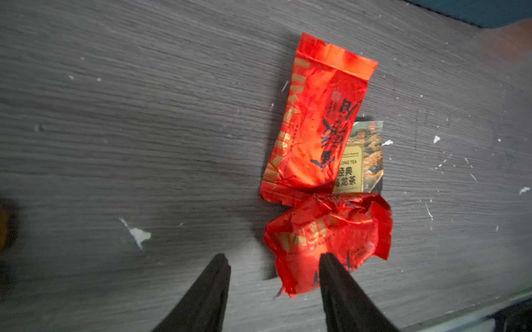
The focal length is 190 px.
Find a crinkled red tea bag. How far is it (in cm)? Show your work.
Location: (331, 73)
Edge pixels: (283, 116), (348, 139)
Size in the image = sqrt((348 - 283)^2 + (139 - 116)^2) = 69 px
True size: about 4.8 cm
Depth = focal length * true size / size in the image = 190 * 4.8 / 69 = 13.2 cm
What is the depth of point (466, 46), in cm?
21.4
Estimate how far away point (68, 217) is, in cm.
9.5
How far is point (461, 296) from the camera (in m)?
0.231
